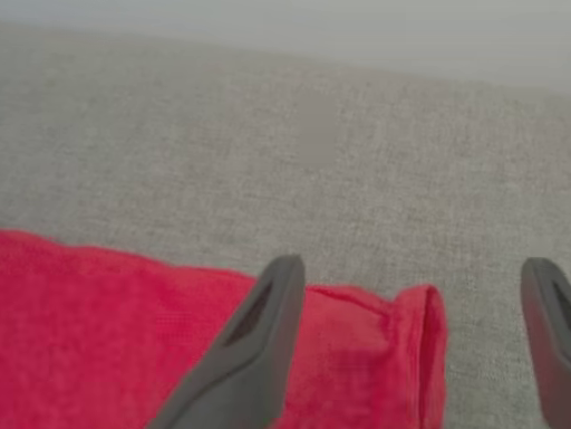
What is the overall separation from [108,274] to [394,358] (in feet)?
0.35

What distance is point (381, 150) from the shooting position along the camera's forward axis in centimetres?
25.5

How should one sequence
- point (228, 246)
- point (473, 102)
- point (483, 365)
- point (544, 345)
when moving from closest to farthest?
point (544, 345)
point (483, 365)
point (228, 246)
point (473, 102)

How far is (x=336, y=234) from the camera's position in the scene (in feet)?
0.74

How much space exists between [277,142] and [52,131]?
103mm

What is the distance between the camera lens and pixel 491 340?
0.630 feet

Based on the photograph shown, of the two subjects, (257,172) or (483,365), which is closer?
(483,365)

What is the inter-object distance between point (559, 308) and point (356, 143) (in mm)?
180

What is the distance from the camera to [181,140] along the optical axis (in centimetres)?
26.8

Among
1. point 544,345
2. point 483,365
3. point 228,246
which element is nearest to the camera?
point 544,345

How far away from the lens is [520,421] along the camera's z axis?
17.5 centimetres

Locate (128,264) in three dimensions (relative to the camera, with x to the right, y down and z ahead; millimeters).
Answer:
(-56, 18, 221)

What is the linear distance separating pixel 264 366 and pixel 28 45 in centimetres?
30.4

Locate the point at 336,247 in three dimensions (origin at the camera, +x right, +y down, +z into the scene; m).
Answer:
(0.020, 0.013, 0.221)

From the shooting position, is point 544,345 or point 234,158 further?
point 234,158

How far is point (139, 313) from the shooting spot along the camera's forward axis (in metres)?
0.21

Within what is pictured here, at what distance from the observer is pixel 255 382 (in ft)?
0.28

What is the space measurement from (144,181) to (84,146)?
39 millimetres

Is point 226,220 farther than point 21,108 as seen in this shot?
No

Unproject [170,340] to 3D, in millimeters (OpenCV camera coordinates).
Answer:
(-38, 42, 202)

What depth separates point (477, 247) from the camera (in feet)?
0.71

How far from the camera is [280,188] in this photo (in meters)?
0.24

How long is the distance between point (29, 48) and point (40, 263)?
160 millimetres
